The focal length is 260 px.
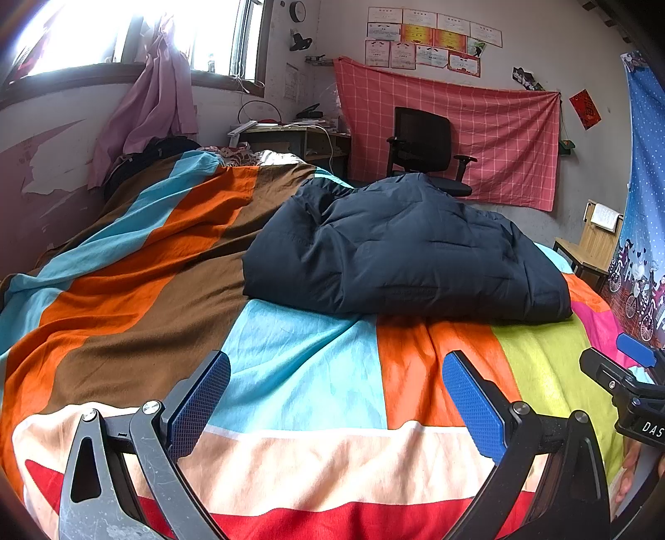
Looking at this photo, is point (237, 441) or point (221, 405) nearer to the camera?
point (237, 441)

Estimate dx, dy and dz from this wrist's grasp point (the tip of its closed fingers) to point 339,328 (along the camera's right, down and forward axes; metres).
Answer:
(0.009, 0.027, 0.192)

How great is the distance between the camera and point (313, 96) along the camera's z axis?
65.29 inches

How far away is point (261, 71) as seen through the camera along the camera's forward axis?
1.011 metres

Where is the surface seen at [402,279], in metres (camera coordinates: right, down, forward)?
(0.084, 0.000, 0.298)

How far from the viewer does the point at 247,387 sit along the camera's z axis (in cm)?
22.7

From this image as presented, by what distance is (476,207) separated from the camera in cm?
179.8

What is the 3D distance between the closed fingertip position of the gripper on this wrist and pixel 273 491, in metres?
0.131

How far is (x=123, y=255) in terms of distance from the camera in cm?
31.8

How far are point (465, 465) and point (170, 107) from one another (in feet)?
3.308

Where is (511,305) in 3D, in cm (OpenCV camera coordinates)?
(24.5, 3.5, 28.8)

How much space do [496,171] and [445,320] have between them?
1930 mm

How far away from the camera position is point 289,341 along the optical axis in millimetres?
295

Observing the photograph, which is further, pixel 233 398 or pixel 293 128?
pixel 293 128

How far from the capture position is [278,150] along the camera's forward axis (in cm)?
95.3

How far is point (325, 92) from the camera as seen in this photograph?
63.95 inches

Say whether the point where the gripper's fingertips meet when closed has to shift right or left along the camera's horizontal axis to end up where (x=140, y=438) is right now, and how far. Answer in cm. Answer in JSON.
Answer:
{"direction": "left", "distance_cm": 5.6}

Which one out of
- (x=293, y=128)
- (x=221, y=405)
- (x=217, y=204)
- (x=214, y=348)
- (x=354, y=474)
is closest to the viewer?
(x=354, y=474)

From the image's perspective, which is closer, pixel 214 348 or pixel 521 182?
pixel 214 348

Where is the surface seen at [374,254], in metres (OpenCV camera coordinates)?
(0.053, -0.033, 0.322)

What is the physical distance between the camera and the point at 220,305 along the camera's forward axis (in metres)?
0.310

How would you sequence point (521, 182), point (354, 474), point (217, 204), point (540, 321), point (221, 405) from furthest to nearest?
point (521, 182)
point (217, 204)
point (540, 321)
point (221, 405)
point (354, 474)

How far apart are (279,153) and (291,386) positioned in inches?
35.38

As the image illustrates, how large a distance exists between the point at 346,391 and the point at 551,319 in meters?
0.345

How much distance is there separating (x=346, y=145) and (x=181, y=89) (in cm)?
126.9

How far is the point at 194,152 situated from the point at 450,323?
2.413 feet

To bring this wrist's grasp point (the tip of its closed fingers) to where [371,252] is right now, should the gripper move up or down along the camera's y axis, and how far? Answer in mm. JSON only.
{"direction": "up", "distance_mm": 70}
